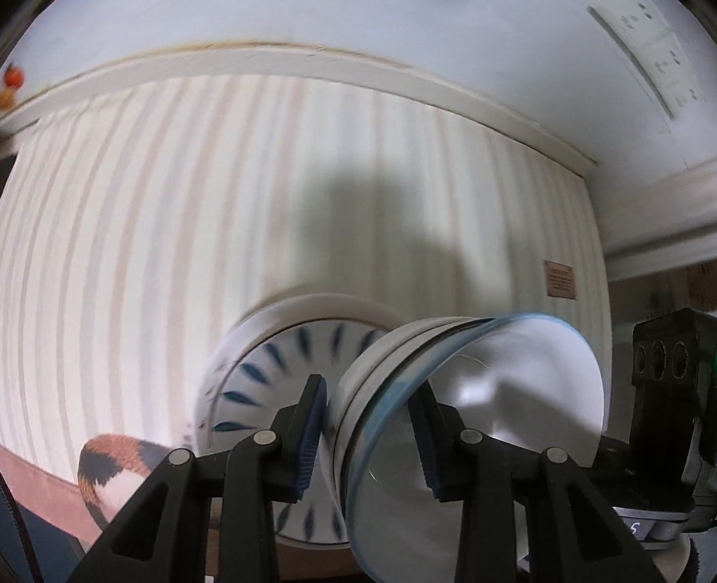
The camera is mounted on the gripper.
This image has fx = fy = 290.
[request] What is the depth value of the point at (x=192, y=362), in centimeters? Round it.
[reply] 20 centimeters
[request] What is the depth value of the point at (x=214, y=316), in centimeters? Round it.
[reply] 21 centimeters
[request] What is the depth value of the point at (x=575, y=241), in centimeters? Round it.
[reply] 36 centimeters
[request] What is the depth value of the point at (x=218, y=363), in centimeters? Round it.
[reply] 18 centimeters
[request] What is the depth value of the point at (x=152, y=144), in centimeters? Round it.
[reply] 22 centimeters
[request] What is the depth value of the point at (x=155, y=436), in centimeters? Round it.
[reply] 17 centimeters
